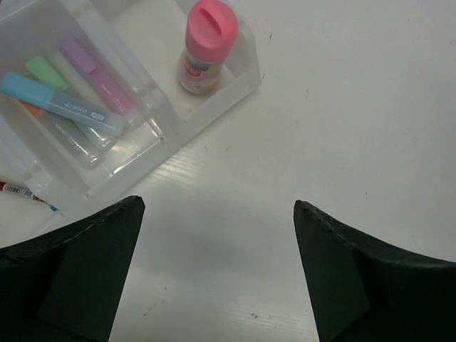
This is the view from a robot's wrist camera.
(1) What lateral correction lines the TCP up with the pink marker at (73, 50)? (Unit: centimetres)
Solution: 16.1 centimeters to the left.
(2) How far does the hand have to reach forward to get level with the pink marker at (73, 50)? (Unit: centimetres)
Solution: About 20.8 centimeters.
